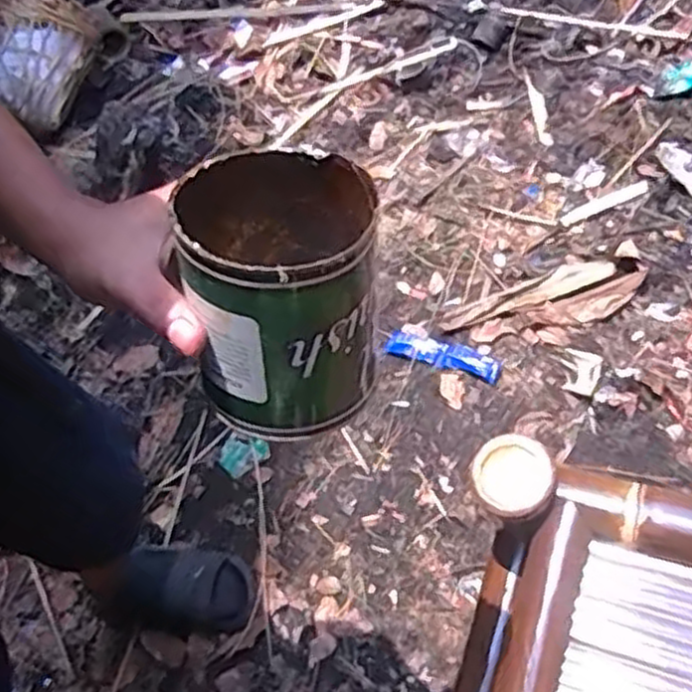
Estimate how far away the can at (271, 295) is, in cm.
39.9
